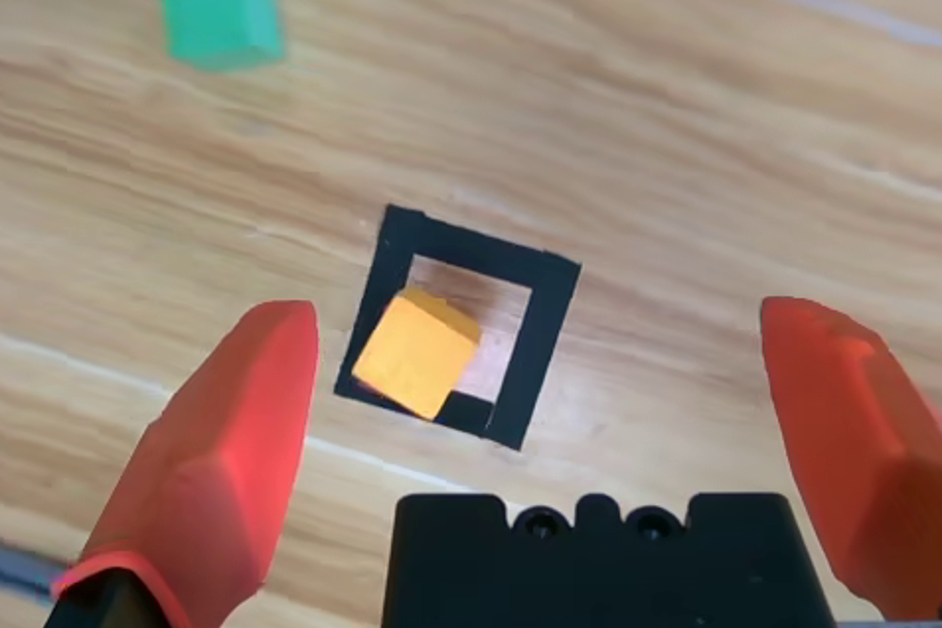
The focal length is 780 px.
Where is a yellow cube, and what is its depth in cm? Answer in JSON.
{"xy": [423, 344], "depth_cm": 31.6}
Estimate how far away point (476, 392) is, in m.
0.401
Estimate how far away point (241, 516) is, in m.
0.105
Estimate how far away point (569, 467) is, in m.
0.402
